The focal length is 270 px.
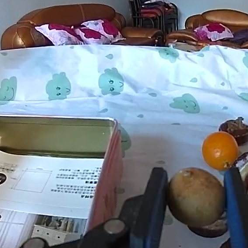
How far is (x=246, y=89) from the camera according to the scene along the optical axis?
458mm

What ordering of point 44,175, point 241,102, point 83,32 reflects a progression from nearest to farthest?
point 44,175
point 241,102
point 83,32

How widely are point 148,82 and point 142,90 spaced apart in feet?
0.076

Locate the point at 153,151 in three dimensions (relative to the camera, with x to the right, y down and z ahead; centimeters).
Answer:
(3.0, 2.8, 28.2)

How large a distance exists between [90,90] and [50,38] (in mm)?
2251

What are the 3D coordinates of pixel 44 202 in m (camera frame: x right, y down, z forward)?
(-0.069, 0.065, 0.212)

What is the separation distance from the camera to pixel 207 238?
0.171 m

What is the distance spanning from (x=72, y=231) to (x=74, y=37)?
8.371 feet

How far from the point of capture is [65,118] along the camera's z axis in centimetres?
25.3

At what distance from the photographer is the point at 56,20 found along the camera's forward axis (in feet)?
9.133

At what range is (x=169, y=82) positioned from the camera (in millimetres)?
465

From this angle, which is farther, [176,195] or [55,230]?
[55,230]

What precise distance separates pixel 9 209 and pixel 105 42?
2.854 meters

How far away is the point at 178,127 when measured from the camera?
0.327 m

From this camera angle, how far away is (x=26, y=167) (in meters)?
0.258

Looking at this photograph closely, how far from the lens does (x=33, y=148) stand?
27.7 cm
